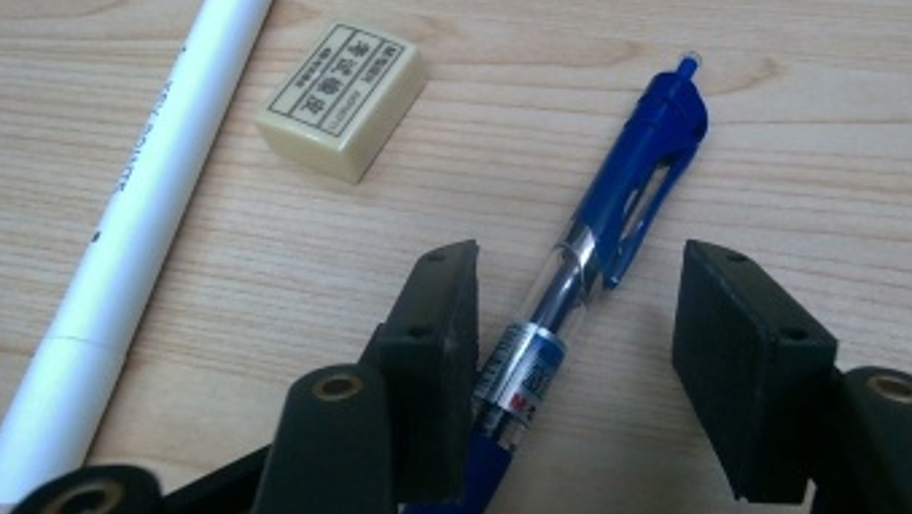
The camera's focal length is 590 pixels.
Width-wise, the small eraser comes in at 24 mm.
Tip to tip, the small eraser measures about 35 mm.
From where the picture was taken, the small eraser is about 120 mm away.
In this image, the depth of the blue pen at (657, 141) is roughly 116 mm.
